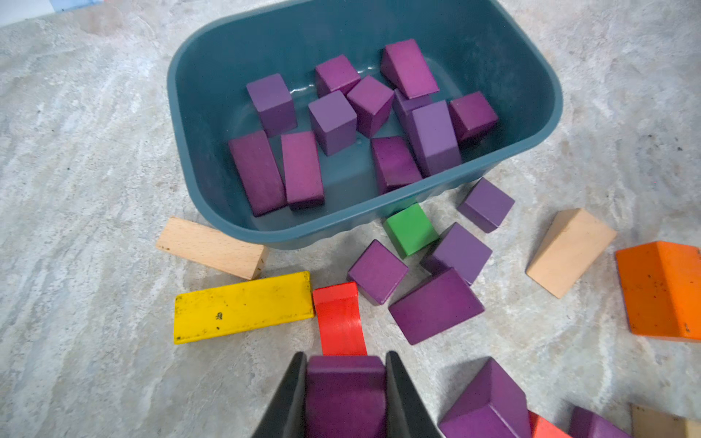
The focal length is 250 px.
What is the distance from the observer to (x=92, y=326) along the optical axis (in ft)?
0.557

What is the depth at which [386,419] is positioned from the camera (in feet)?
0.260

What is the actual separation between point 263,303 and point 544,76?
0.773 ft

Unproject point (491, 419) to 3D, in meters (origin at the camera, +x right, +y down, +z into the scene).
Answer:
(0.081, 0.103, 0.136)

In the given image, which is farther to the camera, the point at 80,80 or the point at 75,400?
the point at 80,80

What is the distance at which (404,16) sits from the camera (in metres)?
0.215

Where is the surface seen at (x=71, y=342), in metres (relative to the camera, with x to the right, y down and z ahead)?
(-0.186, 0.076, 0.166)

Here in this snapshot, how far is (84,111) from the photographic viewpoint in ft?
0.737

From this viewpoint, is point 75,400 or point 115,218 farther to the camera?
point 115,218

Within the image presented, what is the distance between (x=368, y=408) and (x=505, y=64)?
23.2 cm

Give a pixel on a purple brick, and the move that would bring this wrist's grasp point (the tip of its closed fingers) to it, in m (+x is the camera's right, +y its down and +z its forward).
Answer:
(345, 398), offset (0.000, 0.001, -0.019)

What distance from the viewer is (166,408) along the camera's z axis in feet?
0.512

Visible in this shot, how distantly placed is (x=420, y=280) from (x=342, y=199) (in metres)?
0.084

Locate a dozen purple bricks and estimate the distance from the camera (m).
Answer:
(333, 121), 0.188 m

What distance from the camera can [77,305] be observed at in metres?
0.174

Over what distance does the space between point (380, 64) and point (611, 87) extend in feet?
0.769

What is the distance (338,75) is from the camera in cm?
20.5

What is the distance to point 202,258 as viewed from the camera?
0.562 ft

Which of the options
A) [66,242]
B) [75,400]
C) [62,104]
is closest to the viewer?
[75,400]
